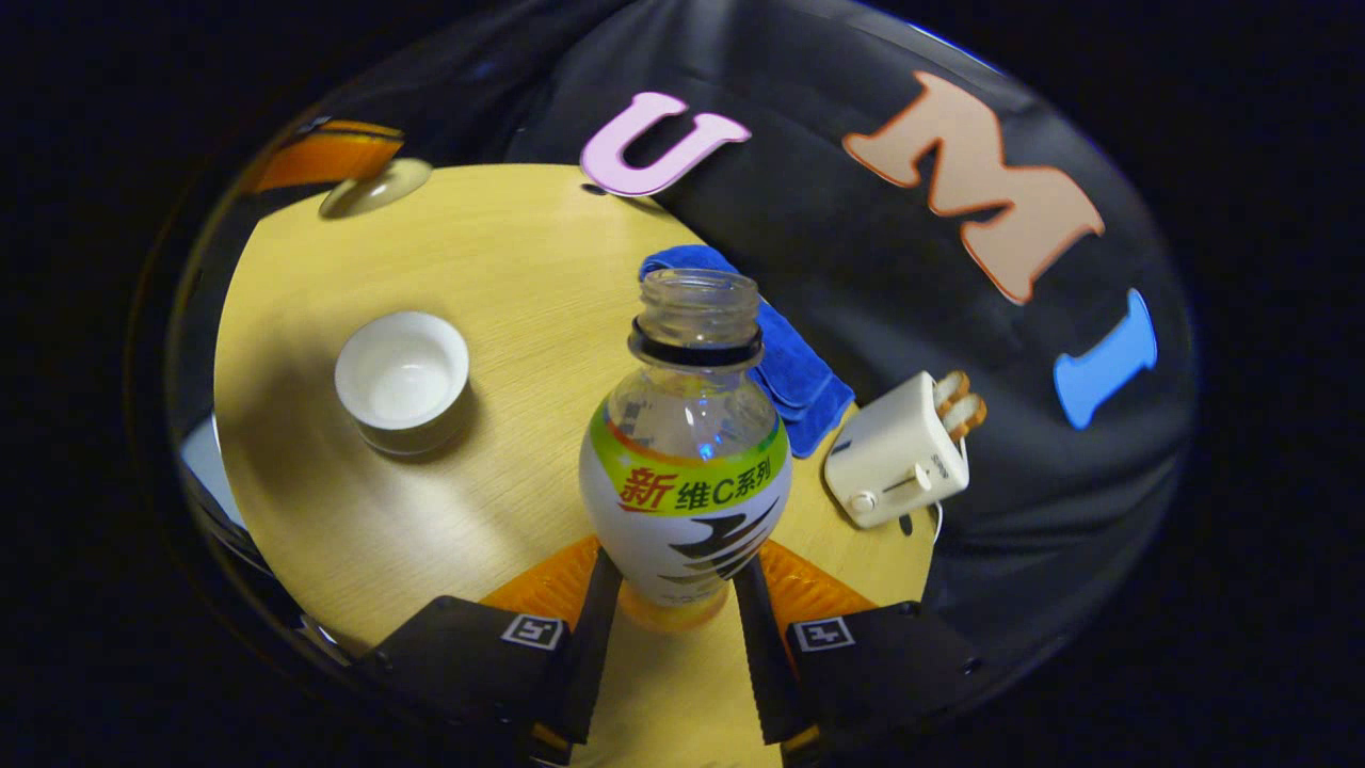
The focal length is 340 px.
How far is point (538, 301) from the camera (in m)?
0.32
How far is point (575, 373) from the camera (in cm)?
29.2
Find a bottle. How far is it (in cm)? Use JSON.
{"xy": [685, 457], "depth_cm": 7.7}
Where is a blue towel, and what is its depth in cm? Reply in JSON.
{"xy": [807, 393], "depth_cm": 44.1}
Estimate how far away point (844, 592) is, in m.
0.09
